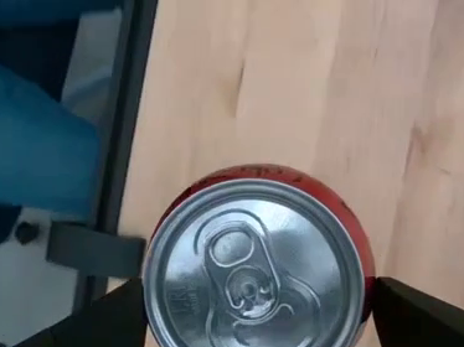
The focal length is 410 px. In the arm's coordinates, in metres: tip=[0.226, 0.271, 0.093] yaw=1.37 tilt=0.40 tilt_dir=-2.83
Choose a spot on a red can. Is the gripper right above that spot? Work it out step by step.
Red can: at (256, 286)
Spot straight below the gripper: (267, 291)
Error right in the image ~ -0.002 m
Error up in the image ~ 0.004 m
Image right, in the arm's axes = (cos(yaw), sin(yaw)) = (cos(1.37), sin(1.37)) = (0.199, 0.980)
Image up, in the arm's axes = (-sin(yaw), cos(yaw)) = (-0.980, 0.199)
Move = error right * image right + error up * image up = -0.002 * (0.199, 0.980) + 0.004 * (-0.980, 0.199) = (-0.004, -0.001) m
Goal = tip + move = (0.226, 0.271) + (-0.004, -0.001) = (0.222, 0.270) m
Distance to move = sqrt((-0.004)**2 + (-0.001)**2) = 0.004 m
Lined up (within 0.02 m)? 0.004 < 0.02, so yes
